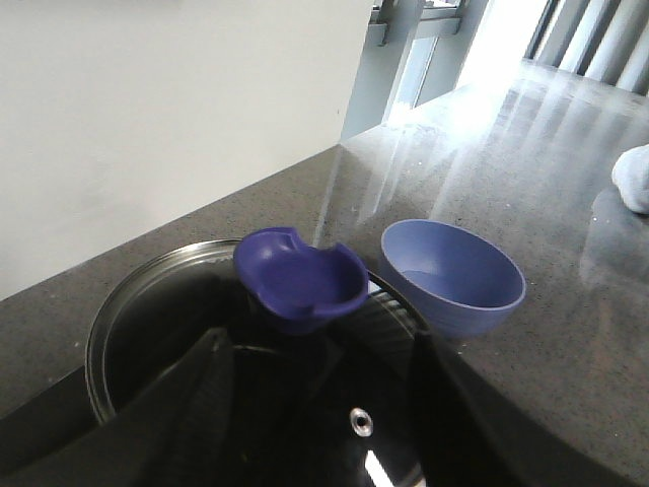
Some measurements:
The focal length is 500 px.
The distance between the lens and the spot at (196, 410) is 0.080 m.
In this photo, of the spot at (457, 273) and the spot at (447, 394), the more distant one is the spot at (457, 273).
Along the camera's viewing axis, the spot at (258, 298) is 0.201 m out.
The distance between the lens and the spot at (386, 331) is 0.256 m.
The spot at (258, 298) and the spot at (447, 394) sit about 0.123 m from each other.
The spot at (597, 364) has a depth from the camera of 0.526 m.
